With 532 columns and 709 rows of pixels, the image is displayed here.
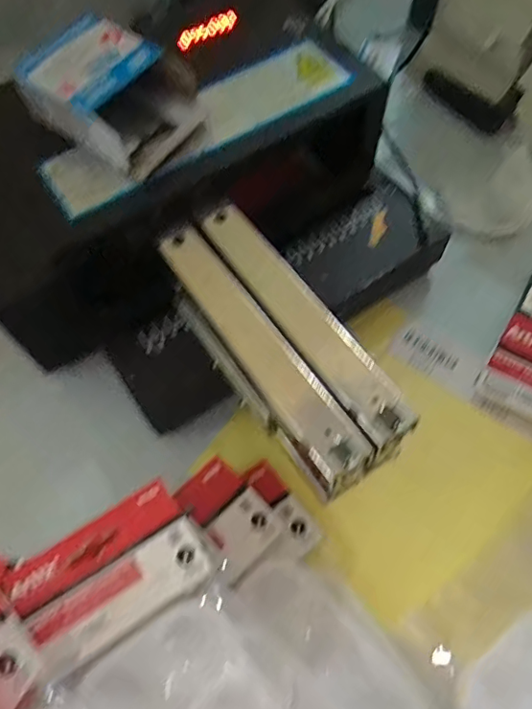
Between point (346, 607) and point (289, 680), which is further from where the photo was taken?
point (346, 607)

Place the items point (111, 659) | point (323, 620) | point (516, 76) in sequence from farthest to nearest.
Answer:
point (516, 76)
point (323, 620)
point (111, 659)

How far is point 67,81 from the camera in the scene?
32.0cm

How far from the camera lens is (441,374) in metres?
0.394

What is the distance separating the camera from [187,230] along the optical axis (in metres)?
0.332

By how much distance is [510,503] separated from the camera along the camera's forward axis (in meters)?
0.353

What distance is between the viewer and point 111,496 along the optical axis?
36.0cm

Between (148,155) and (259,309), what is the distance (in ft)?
0.412

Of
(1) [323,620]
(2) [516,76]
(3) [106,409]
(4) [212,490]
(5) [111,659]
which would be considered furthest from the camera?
(2) [516,76]

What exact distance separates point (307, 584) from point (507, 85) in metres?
0.445

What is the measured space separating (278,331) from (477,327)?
0.838 ft

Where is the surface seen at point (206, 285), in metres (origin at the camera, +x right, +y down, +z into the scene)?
(-0.035, -0.041, 0.315)

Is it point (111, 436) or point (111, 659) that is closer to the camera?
point (111, 659)

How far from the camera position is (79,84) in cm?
31.8

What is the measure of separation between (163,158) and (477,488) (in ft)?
0.975

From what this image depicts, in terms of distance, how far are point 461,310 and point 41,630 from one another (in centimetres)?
39.3

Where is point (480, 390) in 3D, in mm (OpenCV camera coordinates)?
(154, 26, 384)

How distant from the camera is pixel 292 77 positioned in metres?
0.370

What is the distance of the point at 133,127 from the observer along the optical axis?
12.96 inches

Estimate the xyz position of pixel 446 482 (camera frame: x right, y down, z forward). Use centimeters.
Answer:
(12.1, 8.6, 36.2)

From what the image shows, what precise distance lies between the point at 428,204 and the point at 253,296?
0.613 feet

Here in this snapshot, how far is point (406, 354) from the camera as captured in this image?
1.324ft

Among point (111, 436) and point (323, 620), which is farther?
point (111, 436)
